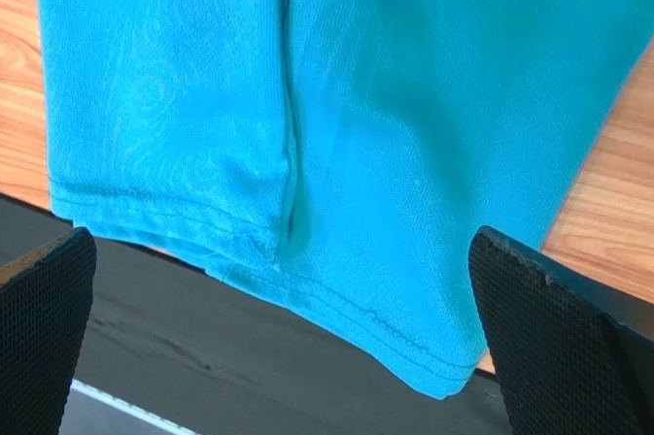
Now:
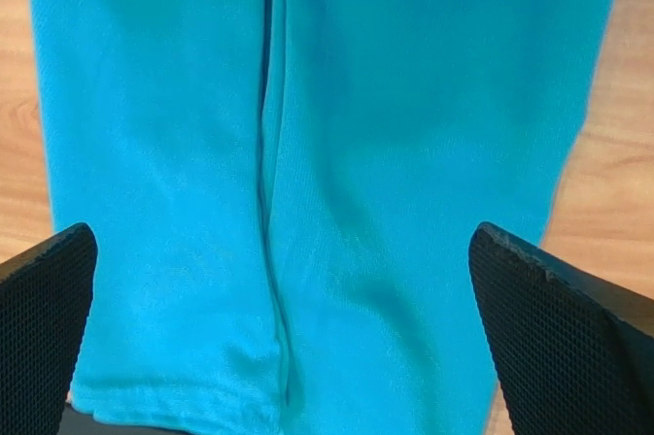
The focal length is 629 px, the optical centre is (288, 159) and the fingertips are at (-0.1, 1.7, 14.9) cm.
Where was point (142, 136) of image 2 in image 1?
out of view
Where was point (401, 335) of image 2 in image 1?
[436, 161]
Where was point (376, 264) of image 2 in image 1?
[418, 63]
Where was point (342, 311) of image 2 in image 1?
[367, 121]
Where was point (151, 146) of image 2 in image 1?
out of view
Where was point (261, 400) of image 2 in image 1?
[258, 224]
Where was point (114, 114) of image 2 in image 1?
out of view
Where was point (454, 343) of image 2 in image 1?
[501, 179]
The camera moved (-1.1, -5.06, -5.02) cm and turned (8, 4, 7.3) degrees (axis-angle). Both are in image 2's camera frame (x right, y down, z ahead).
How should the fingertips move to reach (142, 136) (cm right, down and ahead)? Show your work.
In image 1: out of view, so can't triangulate
Depth: about 26.6 cm
Right of the camera = (x - centre x) * depth / focal length = (142 - 288) * 26.6 / 629 = -6.2 cm
Down from the camera = (y - centre y) * depth / focal length = (136 - 159) * 26.6 / 629 = -1.0 cm
Offset = (right, down, depth) - fingertips = (-6.2, -1.0, 26.6) - (-0.1, 1.7, 14.9) = (-6.1, -2.7, 11.7) cm
Between the fingers? no
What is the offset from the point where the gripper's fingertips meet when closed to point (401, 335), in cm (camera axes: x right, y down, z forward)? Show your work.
In image 1: (436, 161)
Lens distortion: small
Without the rotation = (436, 161) rotated by (-8, -4, -7.3) degrees = (396, 233)
Parallax in y = 233 - 335 = -102 px
Pixels from centre = 233 - 159 = 74 px
Depth = (focal length * move down - pixels from centre * move ahead) / parallax = (629 * (-5.06) - 74 * (-5.02)) / (-102) = (-3182.74 - (-371.48)) / (-102) = -2811.26 / (-102) = 27.6 cm
Right of the camera = (x - centre x) * depth / focal length = (401 - 288) * 27.6 / 629 = 5.0 cm
Down from the camera = (y - centre y) * depth / focal length = (335 - 159) * 27.6 / 629 = 7.7 cm
Offset = (right, down, depth) - fingertips = (5.0, 7.7, 27.6) - (-0.1, 1.7, 14.9) = (5.1, 6.0, 12.7) cm
Between the fingers? no
